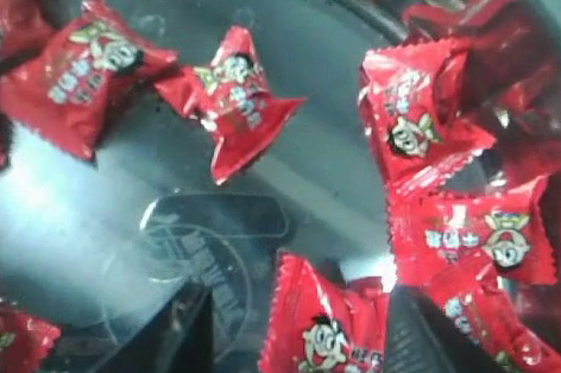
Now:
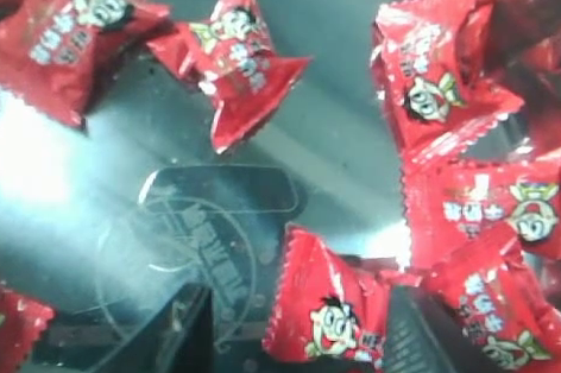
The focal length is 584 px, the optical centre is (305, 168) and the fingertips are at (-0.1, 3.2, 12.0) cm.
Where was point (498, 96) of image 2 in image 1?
[473, 135]
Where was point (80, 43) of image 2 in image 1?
[94, 85]
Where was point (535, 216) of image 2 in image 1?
[508, 244]
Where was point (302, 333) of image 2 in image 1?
[294, 352]
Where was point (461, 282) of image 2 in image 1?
[442, 305]
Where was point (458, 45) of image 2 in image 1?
[435, 89]
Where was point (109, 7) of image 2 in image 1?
[122, 54]
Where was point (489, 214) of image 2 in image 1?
[466, 241]
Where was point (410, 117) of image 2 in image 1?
[394, 152]
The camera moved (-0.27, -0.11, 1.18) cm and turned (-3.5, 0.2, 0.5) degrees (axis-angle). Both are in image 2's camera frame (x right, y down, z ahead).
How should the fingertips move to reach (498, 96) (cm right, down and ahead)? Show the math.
Same point in image 1: (473, 135)
Lens distortion: small
With the camera's turn undone = (473, 135) rotated by (3.5, -0.2, -0.5) degrees = (471, 98)
Disparity in x = 471 - 498 = -27 px
Pixels from centre = 471 - 305 = 166 px
Depth = (focal length · move right - pixels from centre · move ahead) / disparity = (584 · (-0.27) - 166 · 1.18) / (-27) = (-157.68 - 195.88) / (-27) = -353.56 / (-27) = 13.1 cm
Right of the camera = (x - centre x) · depth / focal length = (498 - 305) · 13.1 / 584 = 4.3 cm
Down from the camera = (y - centre y) · depth / focal length = (96 - 168) · 13.1 / 584 = -1.6 cm
Offset = (right, down, depth) - fingertips = (4.3, -1.6, 13.1) - (-0.1, 3.2, 12.0) = (4.4, -4.8, 1.1) cm
Between the fingers? no
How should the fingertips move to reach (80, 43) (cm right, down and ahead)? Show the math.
Same point in image 1: (94, 85)
Lens distortion: small
With the camera's turn undone = (94, 85) rotated by (3.5, -0.2, -0.5) degrees = (89, 50)
Disparity in x = 89 - 80 = 9 px, too small to triangulate
Depth by eye ≈ 13.0 cm
Right of the camera = (x - centre x) · depth / focal length = (80 - 305) · 13.0 / 584 = -5.0 cm
Down from the camera = (y - centre y) · depth / focal length = (43 - 168) · 13.0 / 584 = -2.8 cm
Offset = (right, down, depth) - fingertips = (-5.0, -2.8, 13.0) - (-0.1, 3.2, 12.0) = (-4.9, -6.0, 1.0) cm
Between the fingers? no
